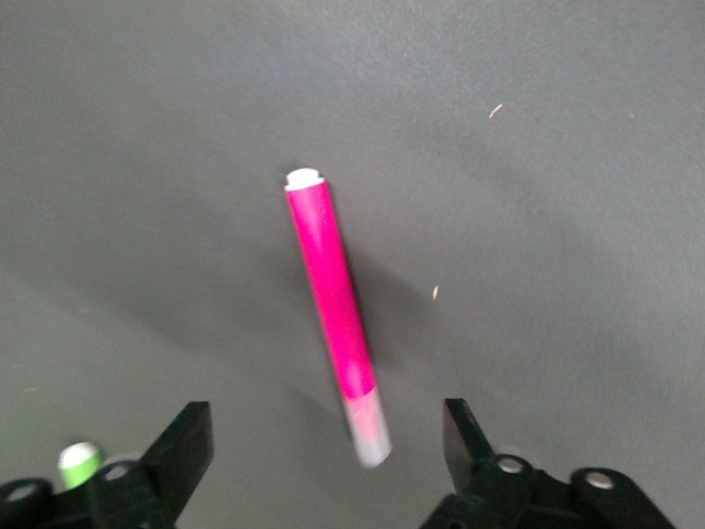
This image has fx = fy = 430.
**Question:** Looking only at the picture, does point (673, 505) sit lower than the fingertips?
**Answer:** yes

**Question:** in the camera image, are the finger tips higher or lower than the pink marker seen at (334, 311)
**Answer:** lower

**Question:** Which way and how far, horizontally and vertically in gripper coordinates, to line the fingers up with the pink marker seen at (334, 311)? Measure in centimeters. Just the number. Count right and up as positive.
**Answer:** 0.2, 4.4

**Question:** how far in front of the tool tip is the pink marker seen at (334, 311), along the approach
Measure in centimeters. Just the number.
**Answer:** 1.3

